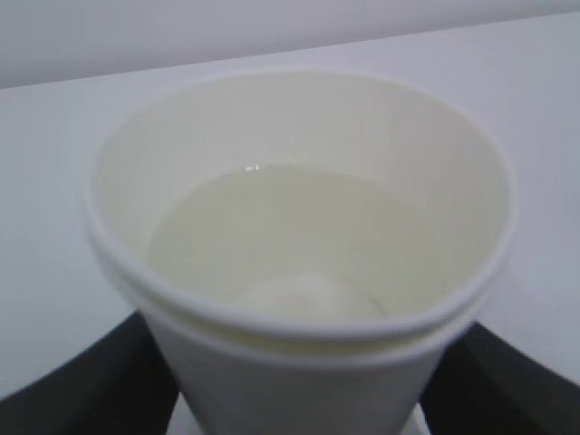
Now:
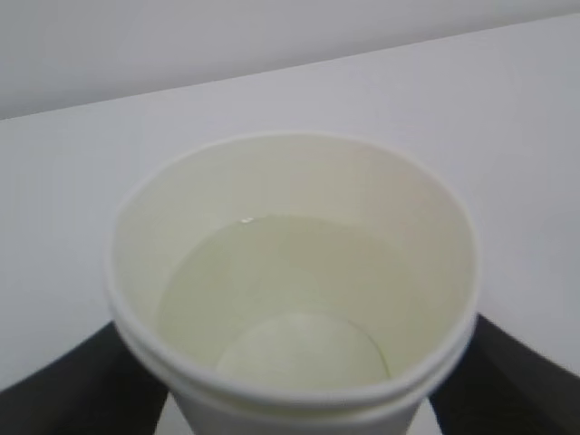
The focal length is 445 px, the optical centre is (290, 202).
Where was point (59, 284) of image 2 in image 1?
[90, 249]
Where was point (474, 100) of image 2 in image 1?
[533, 86]
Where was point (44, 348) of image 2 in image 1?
[73, 314]
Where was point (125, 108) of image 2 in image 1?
[162, 80]
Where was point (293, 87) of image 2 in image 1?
[336, 66]
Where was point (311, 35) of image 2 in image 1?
[356, 15]
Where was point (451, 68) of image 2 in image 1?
[507, 54]
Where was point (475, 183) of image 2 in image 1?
[539, 171]
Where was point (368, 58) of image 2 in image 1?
[416, 41]
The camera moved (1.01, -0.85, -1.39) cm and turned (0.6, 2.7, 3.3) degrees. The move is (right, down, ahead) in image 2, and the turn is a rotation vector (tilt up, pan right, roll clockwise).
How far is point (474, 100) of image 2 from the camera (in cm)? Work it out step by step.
Match in image 1: (533, 86)
Lens distortion: small
Without the rotation = (533, 86) rotated by (-0.6, -2.7, -3.3) degrees = (499, 81)
Disparity in x = 499 - 474 = 25 px
Pixels from centre = 499 - 290 = 209 px
Depth = (focal length * move right - pixels from centre * move ahead) / disparity = (445 * 1.01 - 209 * (-1.39)) / 25 = (449.45 - (-290.51)) / 25 = 739.96 / 25 = 29.6 cm
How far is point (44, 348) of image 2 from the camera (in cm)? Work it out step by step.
Match in image 1: (73, 314)
Lens distortion: small
Without the rotation = (73, 314) rotated by (-0.6, -2.7, -3.3) degrees = (53, 335)
Disparity in y = 335 - 348 = -13 px
Pixels from centre = 335 - 202 = 133 px
Depth = (focal length * move down - pixels from centre * move ahead) / disparity = (445 * (-0.85) - 133 * (-1.39)) / (-13) = (-378.25 - (-184.87)) / (-13) = -193.38 / (-13) = 14.9 cm
